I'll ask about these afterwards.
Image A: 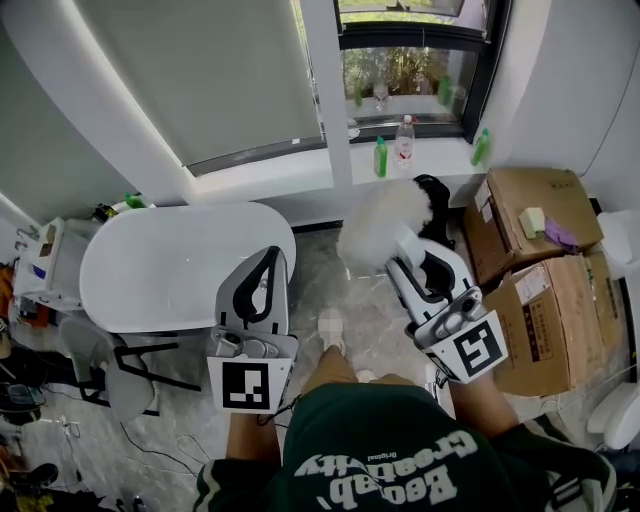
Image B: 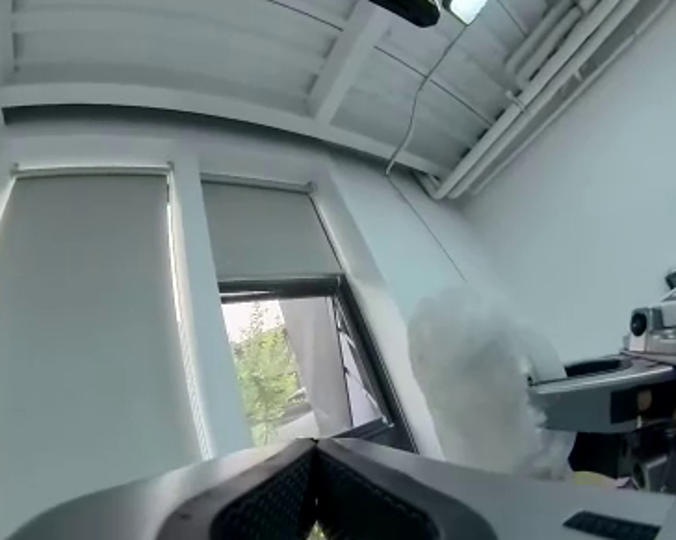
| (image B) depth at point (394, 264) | 1.39 m |
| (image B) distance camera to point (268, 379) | 1.37 m |
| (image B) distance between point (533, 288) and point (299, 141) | 2.05 m |
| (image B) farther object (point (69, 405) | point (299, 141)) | point (299, 141) |
